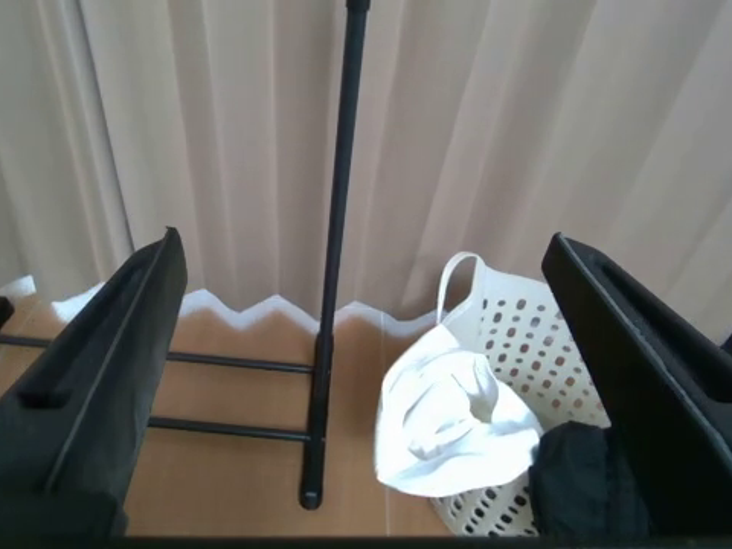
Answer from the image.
camera-to-spot at pixel x=600, y=157 minus camera-to-spot at pixel x=345, y=131 in mm?
355
Judge whether the spot at pixel x=630, y=67 lies more than 600 millimetres away from the camera. Write 1 for yes and 0 for no.
1
I want the one farther from the camera, the spot at pixel x=348, y=407 or the spot at pixel x=173, y=500.
spot at pixel x=348, y=407
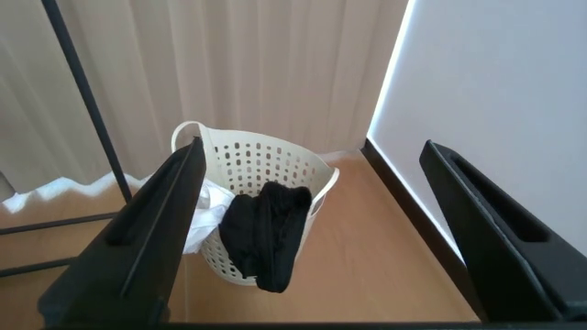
Judge whether the spot at pixel x=288, y=73 lies more than 600 millimetres away from the camera. Write 1 for yes and 0 for no.
1
I want the one farther from the camera, the spot at pixel x=347, y=109 or the spot at pixel x=124, y=35.
spot at pixel x=347, y=109
